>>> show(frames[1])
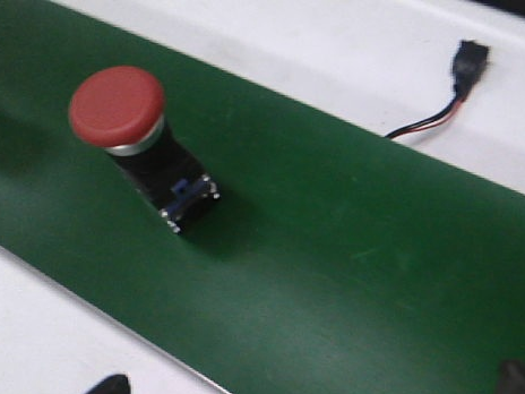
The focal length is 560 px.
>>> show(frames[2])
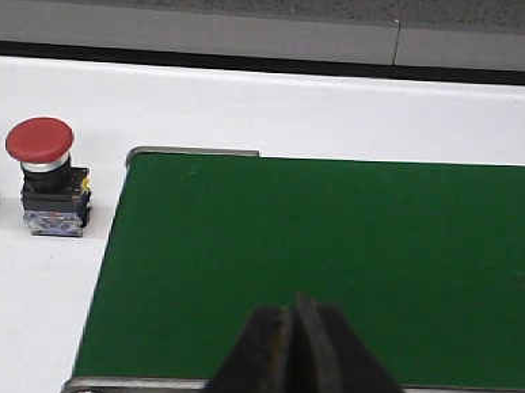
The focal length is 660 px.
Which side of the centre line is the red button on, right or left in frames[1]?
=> left
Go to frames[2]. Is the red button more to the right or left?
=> left
